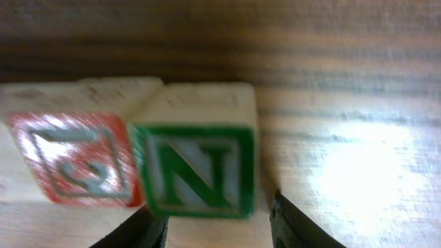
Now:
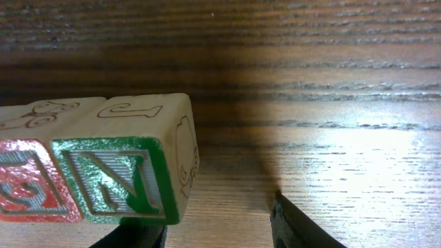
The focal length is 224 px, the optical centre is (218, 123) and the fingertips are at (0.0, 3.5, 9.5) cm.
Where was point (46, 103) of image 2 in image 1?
[98, 81]
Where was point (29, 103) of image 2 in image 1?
[78, 80]
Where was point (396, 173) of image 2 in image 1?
out of view
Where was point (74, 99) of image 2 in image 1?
[126, 79]
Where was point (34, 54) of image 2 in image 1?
[91, 26]
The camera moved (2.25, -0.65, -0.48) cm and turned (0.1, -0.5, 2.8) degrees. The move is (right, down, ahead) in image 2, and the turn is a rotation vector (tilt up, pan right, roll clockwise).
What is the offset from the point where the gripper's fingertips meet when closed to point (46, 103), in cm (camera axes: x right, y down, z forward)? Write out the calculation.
Match in image 1: (98, 81)
Lens distortion: small
Without the rotation = (98, 81) rotated by (-0.1, 0.5, -2.8) degrees = (99, 87)
Parallax in x = 99 - 46 = 53 px
Pixels from centre = 99 - 218 = -119 px
Depth = (focal length * move right - pixels from centre * move ahead) / parallax = (224 * 2.25 - (-119) * (-0.48)) / 53 = (504 - 57.12) / 53 = 446.88 / 53 = 8.4 cm
Right of the camera = (x - centre x) * depth / focal length = (46 - 218) * 8.4 / 224 = -6.5 cm
Down from the camera = (y - centre y) * depth / focal length = (103 - 123) * 8.4 / 224 = -0.8 cm
From the fingertips = (right, down, depth) - fingertips = (-6.5, -0.8, 8.4) - (0.0, 3.5, 9.5) = (-6.5, -4.3, -1.1) cm
Between the fingers? no
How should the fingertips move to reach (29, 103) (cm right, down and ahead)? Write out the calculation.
Match in image 1: (78, 80)
Lens distortion: small
Without the rotation = (78, 80) rotated by (-0.1, 0.5, -2.8) degrees = (79, 87)
Parallax in x = 79 - 29 = 50 px
Pixels from centre = 79 - 218 = -139 px
Depth = (focal length * move right - pixels from centre * move ahead) / parallax = (224 * 2.25 - (-139) * (-0.48)) / 50 = (504 - 66.72) / 50 = 437.28 / 50 = 8.7 cm
Right of the camera = (x - centre x) * depth / focal length = (29 - 218) * 8.7 / 224 = -7.3 cm
Down from the camera = (y - centre y) * depth / focal length = (103 - 123) * 8.7 / 224 = -0.8 cm
From the fingertips = (right, down, depth) - fingertips = (-7.3, -0.8, 8.7) - (0.0, 3.5, 9.5) = (-7.3, -4.3, -0.8) cm
Between the fingers? no
